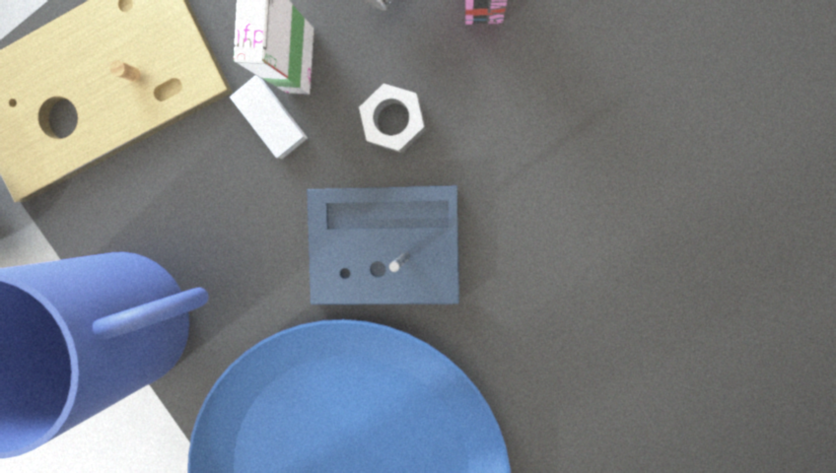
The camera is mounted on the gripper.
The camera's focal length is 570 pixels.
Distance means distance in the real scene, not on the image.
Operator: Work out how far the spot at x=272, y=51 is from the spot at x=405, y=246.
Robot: Approx. 12.3cm.
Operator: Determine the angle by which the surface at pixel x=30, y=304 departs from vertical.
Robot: Approx. 0°.
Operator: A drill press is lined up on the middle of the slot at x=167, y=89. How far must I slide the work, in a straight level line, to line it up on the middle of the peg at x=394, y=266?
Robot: Approx. 16.9cm.
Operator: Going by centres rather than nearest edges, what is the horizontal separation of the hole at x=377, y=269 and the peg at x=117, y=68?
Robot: Approx. 18.2cm.
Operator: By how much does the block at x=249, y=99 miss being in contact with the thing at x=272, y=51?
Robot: Approx. 0.7cm.
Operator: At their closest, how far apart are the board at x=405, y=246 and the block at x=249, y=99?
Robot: Approx. 2.6cm.
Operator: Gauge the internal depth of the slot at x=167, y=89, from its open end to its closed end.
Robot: Approx. 0.6cm.
